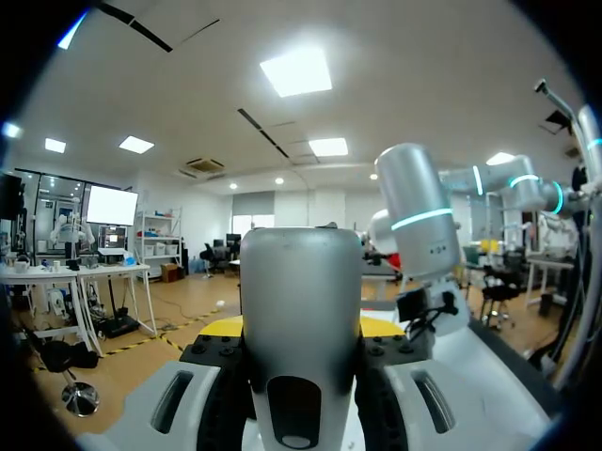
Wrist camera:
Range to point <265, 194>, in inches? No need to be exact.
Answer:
Maybe 219 inches.
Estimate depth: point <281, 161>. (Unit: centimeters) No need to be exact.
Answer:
387 centimeters, roughly.
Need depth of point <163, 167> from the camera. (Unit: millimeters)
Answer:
Roughly 3490 millimeters.
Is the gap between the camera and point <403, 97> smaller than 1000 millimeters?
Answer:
no
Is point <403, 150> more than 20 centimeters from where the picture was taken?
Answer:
yes
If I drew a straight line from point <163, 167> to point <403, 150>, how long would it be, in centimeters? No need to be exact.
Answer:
Straight line: 487 centimeters.
